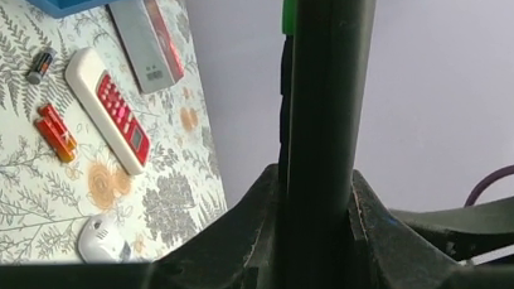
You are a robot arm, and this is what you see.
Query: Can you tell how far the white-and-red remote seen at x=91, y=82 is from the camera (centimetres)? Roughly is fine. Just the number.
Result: 45
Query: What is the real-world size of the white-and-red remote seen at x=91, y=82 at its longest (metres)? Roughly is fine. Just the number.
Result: 0.13
